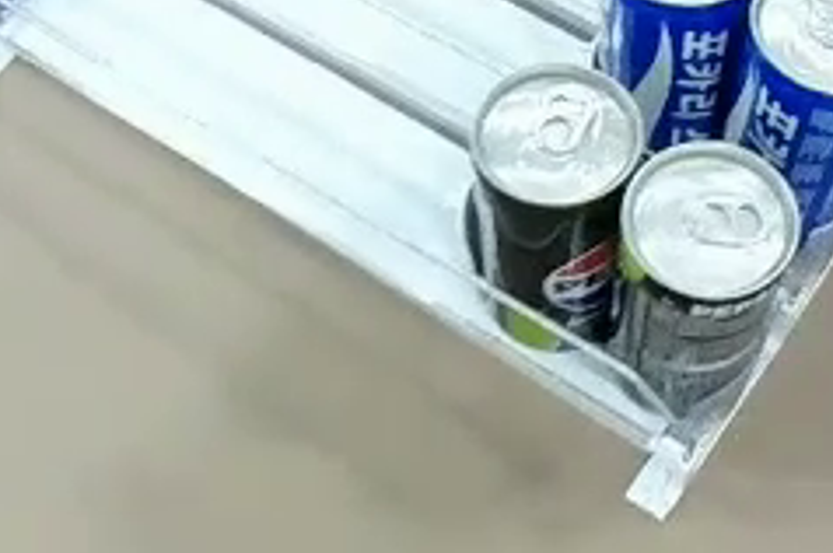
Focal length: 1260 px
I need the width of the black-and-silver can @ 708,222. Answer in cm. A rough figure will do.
5cm
